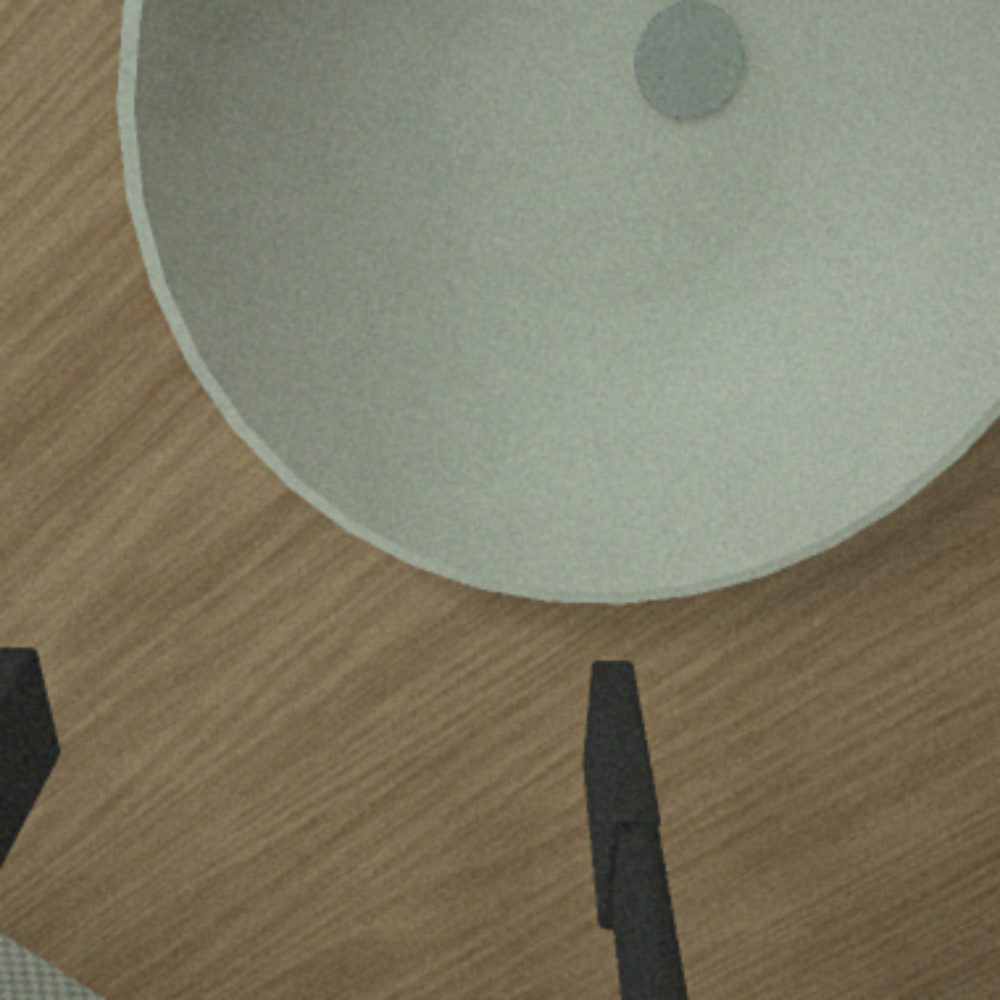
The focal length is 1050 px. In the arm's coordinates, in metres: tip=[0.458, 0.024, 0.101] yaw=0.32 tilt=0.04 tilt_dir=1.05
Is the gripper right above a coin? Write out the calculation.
Coin: pixel (688, 59)
Going straight down, the gripper lands at: (382, 369)
Gap right in the picture ≈ 0.067 m
Gap up in the picture ≈ 0.067 m
Picture right, in the arm's axes = (cos(yaw), sin(yaw)) = (cos(0.32), sin(0.32)) = (0.949, 0.315)
Picture up, in the arm's axes = (-sin(yaw), cos(yaw)) = (-0.315, 0.949)
Move = gap right · picture right + gap up · picture up = 0.067 · (0.949, 0.315) + 0.067 · (-0.315, 0.949) = (0.042, 0.085) m
Goal = tip + move = (0.458, 0.024) + (0.042, 0.085) = (0.500, 0.109) m
Length of the move = √(0.042² + 0.085²) = 0.095 m
Lined up (within 0.02 m)? 0.095 ≥ 0.02, so no
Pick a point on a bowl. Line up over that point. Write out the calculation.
Bowl: pixel (619, 261)
Going straight down, the gripper lands at: (382, 369)
Gap right in the picture ≈ 0.055 m
Gap up in the picture ≈ 0.023 m
Picture right, in the arm's axes = (cos(yaw), sin(yaw)) = (cos(0.32), sin(0.32)) = (0.949, 0.315)
Picture up, in the arm's axes = (-sin(yaw), cos(yaw)) = (-0.315, 0.949)
Move = gap right · picture right + gap up · picture up = 0.055 · (0.949, 0.315) + 0.023 · (-0.315, 0.949) = (0.045, 0.039) m
Goal = tip + move = (0.458, 0.024) + (0.045, 0.039) = (0.503, 0.063) m
Length of the move = √(0.045² + 0.039²) = 0.060 m
Lined up before moving (within 0.02 m)? 0.060 ≥ 0.02, so no
